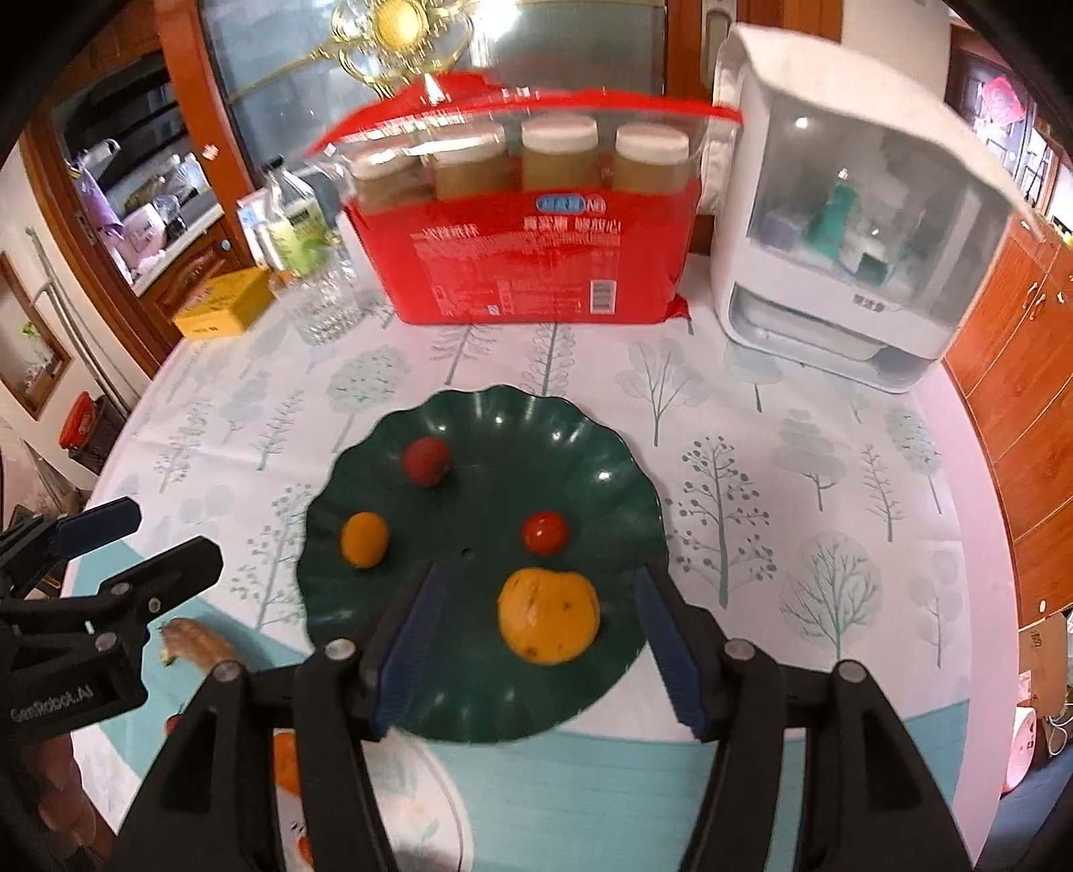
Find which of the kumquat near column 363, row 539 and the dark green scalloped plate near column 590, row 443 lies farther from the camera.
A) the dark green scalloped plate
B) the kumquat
A
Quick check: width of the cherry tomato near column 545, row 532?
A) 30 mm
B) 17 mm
A
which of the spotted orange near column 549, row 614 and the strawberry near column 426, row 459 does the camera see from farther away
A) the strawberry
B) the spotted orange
A
